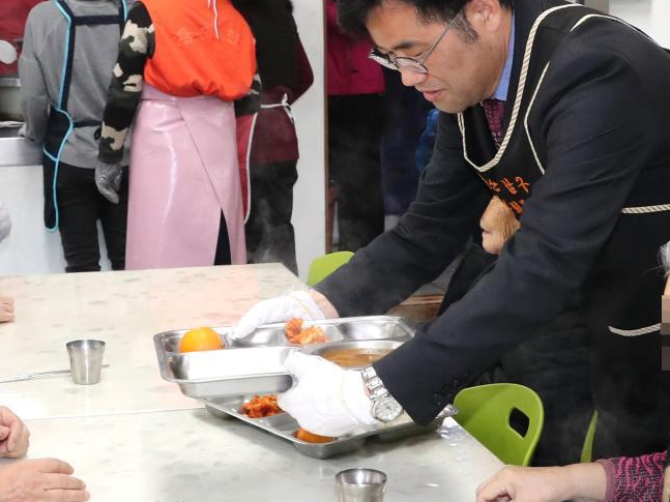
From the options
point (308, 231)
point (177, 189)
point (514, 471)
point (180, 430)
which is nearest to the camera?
point (514, 471)

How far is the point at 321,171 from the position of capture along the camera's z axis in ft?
18.6

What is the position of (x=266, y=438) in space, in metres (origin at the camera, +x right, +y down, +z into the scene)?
(-0.12, 0.32, 2.38)

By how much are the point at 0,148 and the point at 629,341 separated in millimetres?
3417

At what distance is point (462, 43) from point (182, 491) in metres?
0.83

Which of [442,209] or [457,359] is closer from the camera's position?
[457,359]

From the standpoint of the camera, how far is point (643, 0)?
597 cm

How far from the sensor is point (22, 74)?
16.1 feet

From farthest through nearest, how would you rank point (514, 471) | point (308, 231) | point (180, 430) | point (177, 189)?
point (308, 231)
point (177, 189)
point (180, 430)
point (514, 471)

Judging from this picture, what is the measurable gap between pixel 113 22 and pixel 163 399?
99.0 inches

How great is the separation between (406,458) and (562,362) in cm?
61

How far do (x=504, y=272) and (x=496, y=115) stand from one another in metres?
0.37

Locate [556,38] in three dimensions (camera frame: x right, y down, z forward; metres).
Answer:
(0.35, -0.34, 2.27)

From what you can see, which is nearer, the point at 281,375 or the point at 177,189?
the point at 281,375

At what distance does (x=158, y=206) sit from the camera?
4.76m

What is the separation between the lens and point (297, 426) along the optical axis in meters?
2.37

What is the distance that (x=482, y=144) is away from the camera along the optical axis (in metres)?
2.51

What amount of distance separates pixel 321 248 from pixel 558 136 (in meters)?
3.53

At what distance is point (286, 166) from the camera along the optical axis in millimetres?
5372

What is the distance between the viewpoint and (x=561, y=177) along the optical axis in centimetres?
218

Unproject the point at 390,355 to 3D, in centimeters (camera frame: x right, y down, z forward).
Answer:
(8, 16, 213)

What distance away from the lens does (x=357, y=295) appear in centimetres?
283
